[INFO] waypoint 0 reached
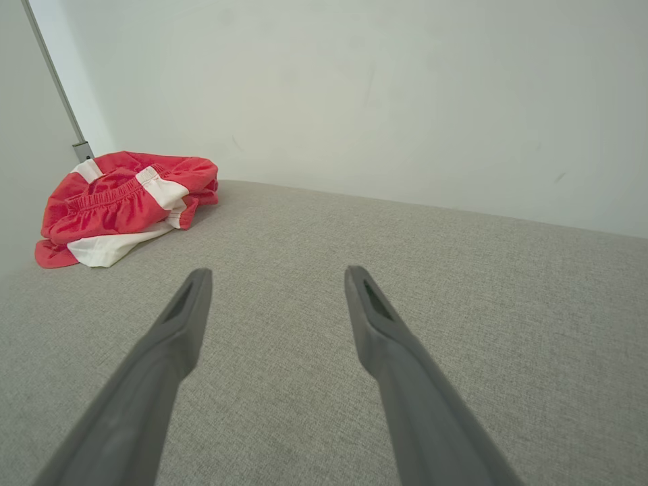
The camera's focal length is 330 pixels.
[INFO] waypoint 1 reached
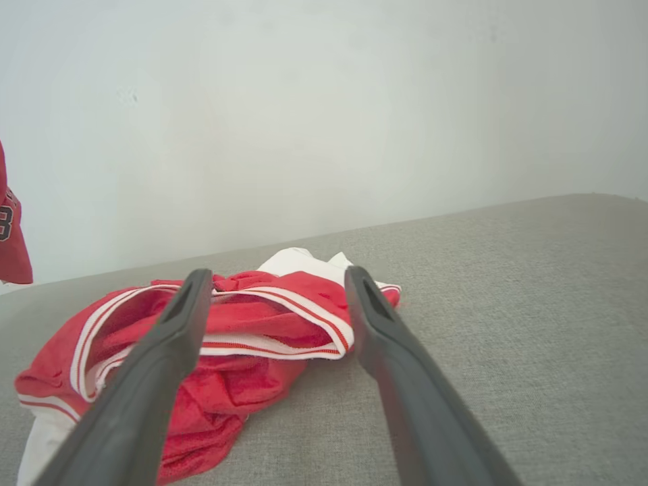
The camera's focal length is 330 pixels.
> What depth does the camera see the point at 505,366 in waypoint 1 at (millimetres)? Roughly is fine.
221mm
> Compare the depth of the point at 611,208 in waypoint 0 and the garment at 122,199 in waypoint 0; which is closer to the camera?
the garment at 122,199 in waypoint 0
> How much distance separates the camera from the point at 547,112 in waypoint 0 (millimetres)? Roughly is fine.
457mm
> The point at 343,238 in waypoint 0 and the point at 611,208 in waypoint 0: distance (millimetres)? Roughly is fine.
386mm
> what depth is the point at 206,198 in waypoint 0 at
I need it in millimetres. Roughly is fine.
428mm
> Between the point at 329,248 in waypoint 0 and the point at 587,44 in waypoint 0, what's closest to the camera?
the point at 329,248 in waypoint 0
